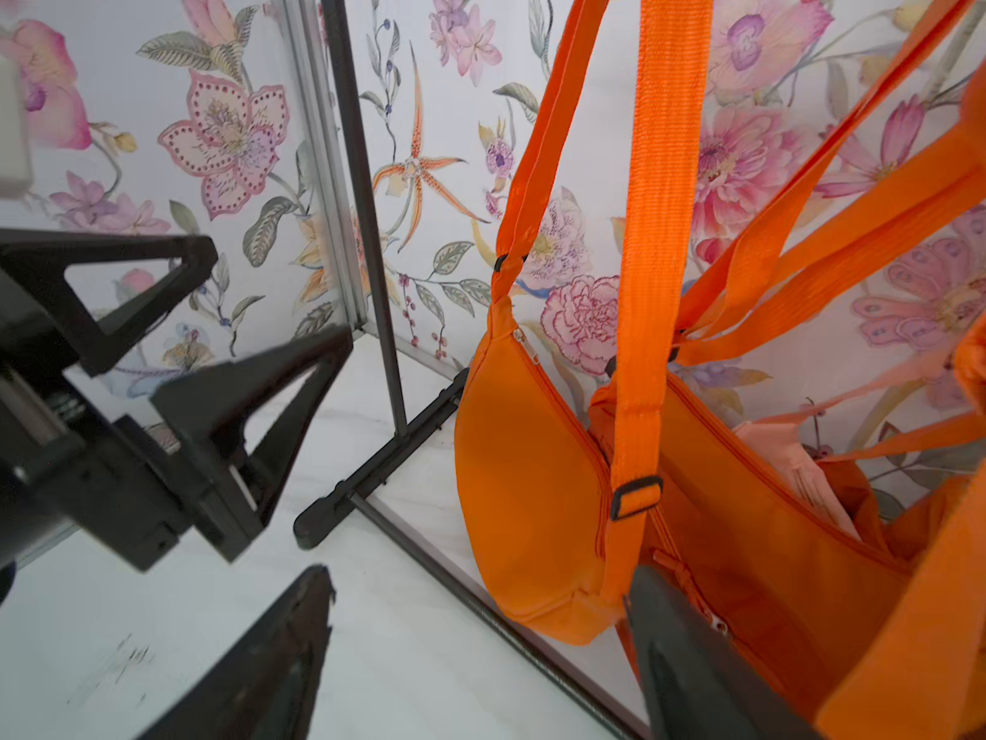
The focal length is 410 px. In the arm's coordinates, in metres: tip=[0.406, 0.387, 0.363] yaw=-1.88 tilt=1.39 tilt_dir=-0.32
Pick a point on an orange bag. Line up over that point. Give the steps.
Orange bag: at (901, 637)
Spot straight below the gripper: below the image
Offset right in the image ≈ 0.147 m
Offset up in the image ≈ 0.016 m
Image right, in the arm's axes = (cos(yaw), sin(yaw)) = (cos(-1.88), sin(-1.88)) = (-0.304, -0.953)
Image up, in the arm's axes = (-sin(yaw), cos(yaw)) = (0.953, -0.304)
Move = offset right × image right + offset up × image up = 0.147 × (-0.304, -0.953) + 0.016 × (0.953, -0.304) = (-0.029, -0.145) m
New position = tip + move = (0.406, 0.387) + (-0.029, -0.145) = (0.377, 0.242) m
Length of the move = √((-0.029)² + (-0.145)²) = 0.148 m
Lined up already (within 0.02 m)? 0.148 ≥ 0.02, so no
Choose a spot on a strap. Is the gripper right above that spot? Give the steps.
Strap: at (658, 83)
Spot straight below the gripper: below the image
Offset right in the image ≈ 0.066 m
Offset up in the image ≈ 0.139 m
Image right, in the arm's axes = (cos(yaw), sin(yaw)) = (cos(-1.88), sin(-1.88)) = (-0.304, -0.953)
Image up, in the arm's axes = (-sin(yaw), cos(yaw)) = (0.953, -0.304)
Move = offset right × image right + offset up × image up = 0.066 × (-0.304, -0.953) + 0.139 × (0.953, -0.304) = (0.112, -0.105) m
New position = tip + move = (0.406, 0.387) + (0.112, -0.105) = (0.518, 0.282) m
Length of the move = √(0.112² + (-0.105)²) = 0.154 m
Lined up (within 0.02 m)? 0.154 ≥ 0.02, so no
